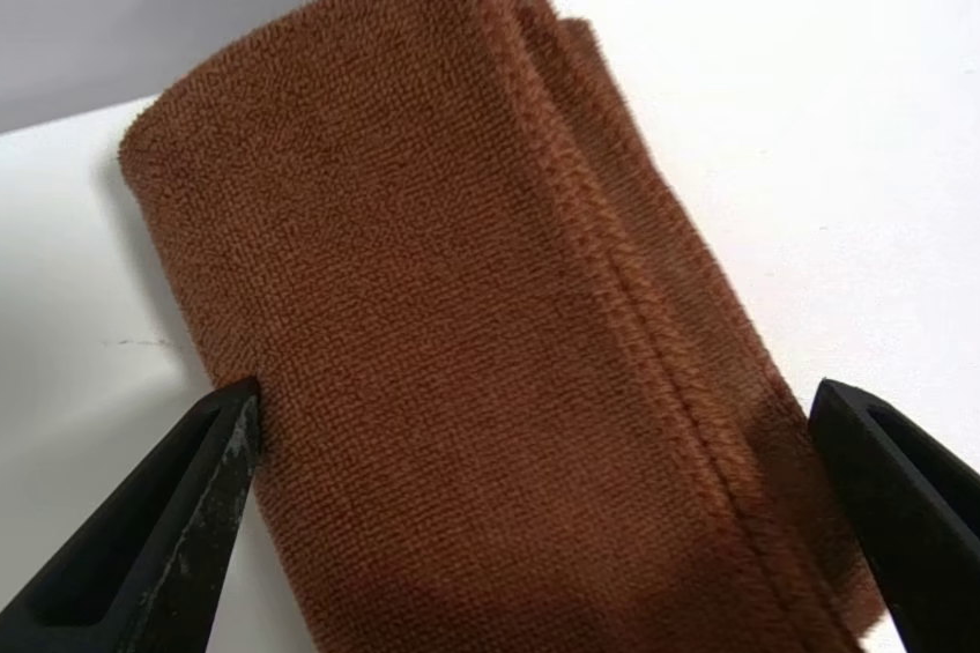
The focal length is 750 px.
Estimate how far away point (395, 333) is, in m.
0.12
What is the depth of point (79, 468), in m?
0.15
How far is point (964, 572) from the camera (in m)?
0.09
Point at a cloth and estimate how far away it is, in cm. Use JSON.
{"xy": [479, 346], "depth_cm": 12.0}
